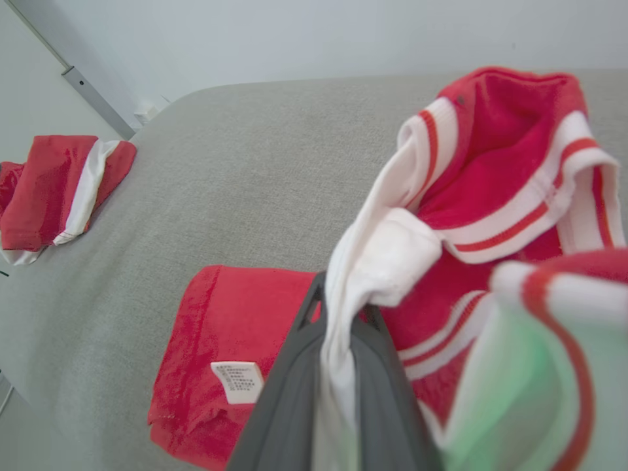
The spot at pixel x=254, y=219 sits 29.0 cm from the camera.
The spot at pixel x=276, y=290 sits 22.5 cm from the camera.
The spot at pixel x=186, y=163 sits 40.0 cm from the camera.
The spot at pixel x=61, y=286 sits 35.3 cm from the camera.
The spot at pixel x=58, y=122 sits 91.1 cm from the camera.
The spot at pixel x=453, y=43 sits 52.3 cm from the camera.
